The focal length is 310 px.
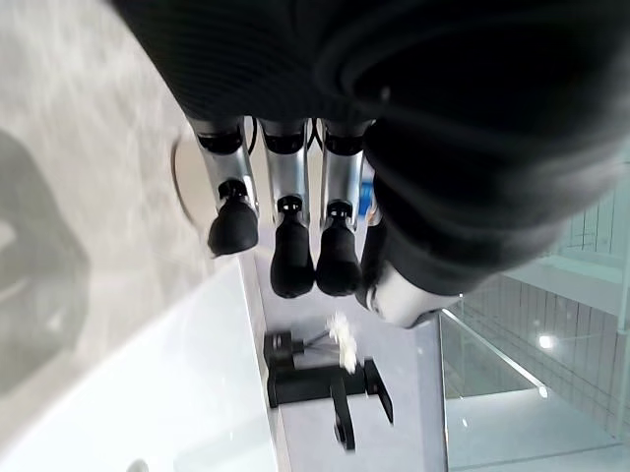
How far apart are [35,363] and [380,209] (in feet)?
0.573

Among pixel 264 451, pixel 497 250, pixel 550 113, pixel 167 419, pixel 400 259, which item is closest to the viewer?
pixel 550 113

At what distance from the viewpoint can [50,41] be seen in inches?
5.16

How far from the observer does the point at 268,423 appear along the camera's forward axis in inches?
17.41

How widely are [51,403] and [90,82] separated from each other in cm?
16.5

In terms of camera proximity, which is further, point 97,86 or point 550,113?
point 97,86

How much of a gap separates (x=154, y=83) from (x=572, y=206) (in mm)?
241

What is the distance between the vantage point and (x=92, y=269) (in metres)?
0.168

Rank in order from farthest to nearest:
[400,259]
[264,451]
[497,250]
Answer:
[264,451]
[400,259]
[497,250]

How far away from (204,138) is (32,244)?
89 mm

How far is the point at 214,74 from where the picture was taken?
70 millimetres

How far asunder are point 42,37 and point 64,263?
0.098 m

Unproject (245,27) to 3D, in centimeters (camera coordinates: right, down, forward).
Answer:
(-1.4, -4.3, 5.8)

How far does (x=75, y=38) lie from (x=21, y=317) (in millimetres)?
130

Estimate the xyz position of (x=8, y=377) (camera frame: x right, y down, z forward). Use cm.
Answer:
(-13.7, 5.4, 13.3)

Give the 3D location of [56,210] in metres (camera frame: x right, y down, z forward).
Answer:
(-0.121, -0.020, 0.141)

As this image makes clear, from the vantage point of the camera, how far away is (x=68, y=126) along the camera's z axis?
0.143 m

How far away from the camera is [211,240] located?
13.3cm

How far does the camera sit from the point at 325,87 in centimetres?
6.5

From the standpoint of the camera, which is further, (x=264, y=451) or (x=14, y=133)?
(x=264, y=451)

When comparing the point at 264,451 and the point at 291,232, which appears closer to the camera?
the point at 291,232

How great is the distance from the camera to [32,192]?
129 mm

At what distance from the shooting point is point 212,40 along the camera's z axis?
0.201 ft
